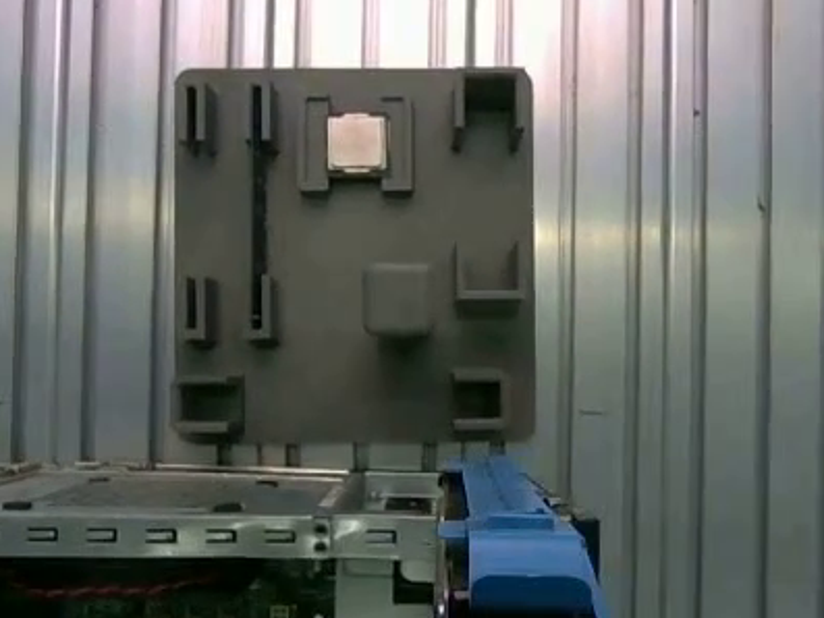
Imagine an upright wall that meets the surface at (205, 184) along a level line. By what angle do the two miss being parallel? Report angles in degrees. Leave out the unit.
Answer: 87
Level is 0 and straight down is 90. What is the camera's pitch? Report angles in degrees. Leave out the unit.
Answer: 85
